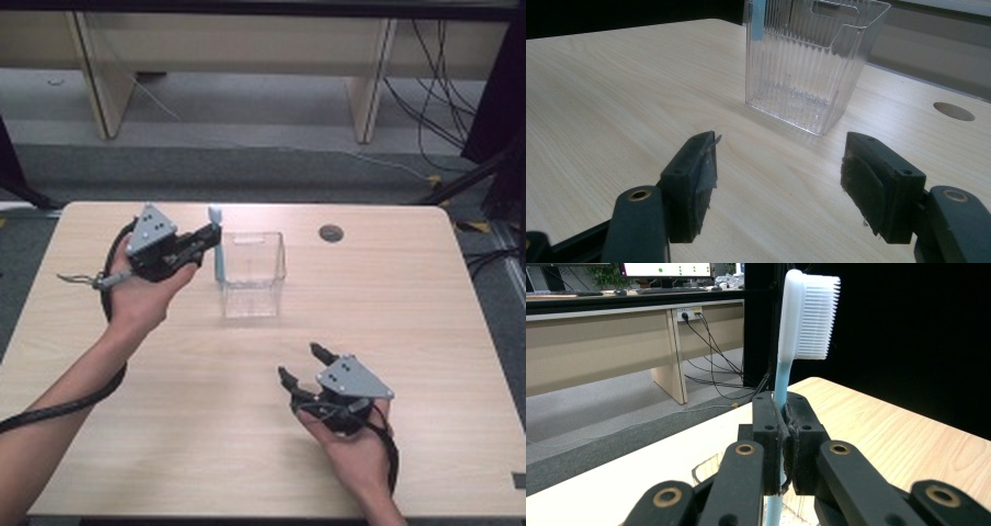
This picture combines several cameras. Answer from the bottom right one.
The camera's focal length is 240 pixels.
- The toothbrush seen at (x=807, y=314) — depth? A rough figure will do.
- 8 centimeters
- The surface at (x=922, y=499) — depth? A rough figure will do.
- 5 centimeters
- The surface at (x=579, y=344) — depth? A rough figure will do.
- 103 centimeters
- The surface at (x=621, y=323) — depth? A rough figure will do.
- 111 centimeters
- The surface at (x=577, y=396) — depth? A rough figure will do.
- 161 centimeters
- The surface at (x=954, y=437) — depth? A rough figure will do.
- 41 centimeters
